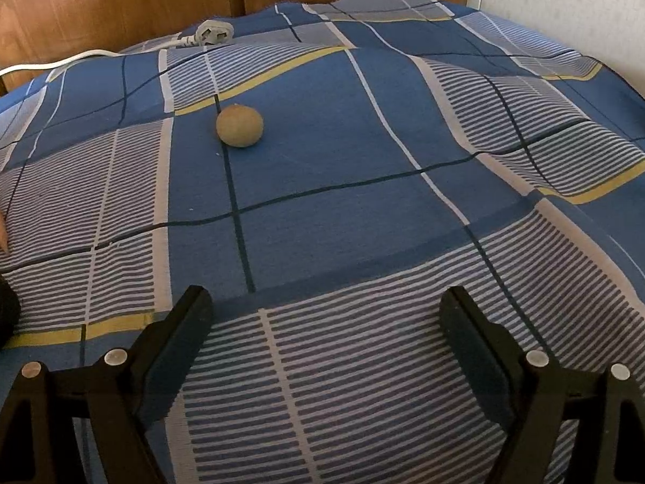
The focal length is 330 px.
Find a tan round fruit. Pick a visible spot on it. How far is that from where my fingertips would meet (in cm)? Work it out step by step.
Where the fingertips would meet: at (326, 288), depth ~ 12.9 cm
Tan round fruit: at (240, 124), depth ~ 17.3 cm
Ahead = object depth - fingertip depth = 17.3 - 12.9 = 4.4 cm
Right of the fingertips ~ -4.7 cm
Down from the fingertips ~ -7.6 cm
Total distance = sqrt(ahead**2 + right**2 + down**2) = sqrt(4.4**2 + (-4.7)**2 + (-7.6)**2) = 10.0 cm
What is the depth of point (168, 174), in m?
0.169
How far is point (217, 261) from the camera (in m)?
0.131
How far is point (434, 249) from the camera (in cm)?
13.3
